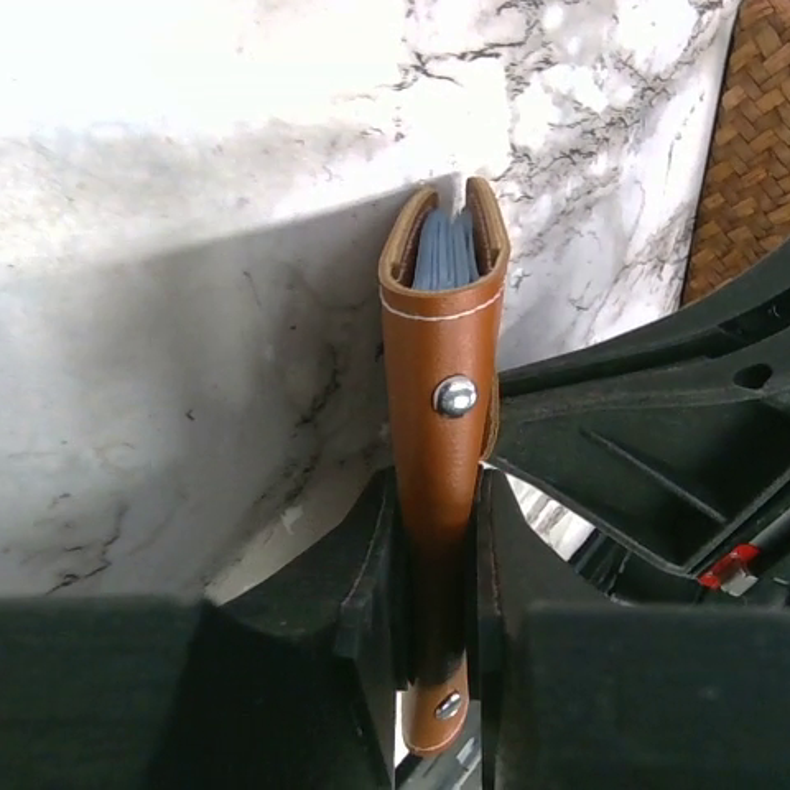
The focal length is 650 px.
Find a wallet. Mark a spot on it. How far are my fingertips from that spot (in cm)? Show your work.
Where the fingertips would meet: pixel (443, 485), depth: about 14.9 cm
Wallet: pixel (443, 267), depth: about 10.2 cm
Ahead = object depth - fingertip depth = 10.2 - 14.9 = -4.7 cm
Right of the fingertips: about 0.2 cm
Down from the fingertips: about -4.0 cm
Total distance = sqrt(ahead^2 + right^2 + down^2) = sqrt((-4.7)^2 + 0.2^2 + (-4.0)^2) = 6.2 cm
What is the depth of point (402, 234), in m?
0.112
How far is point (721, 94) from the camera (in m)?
0.319
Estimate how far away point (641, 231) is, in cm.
29.1
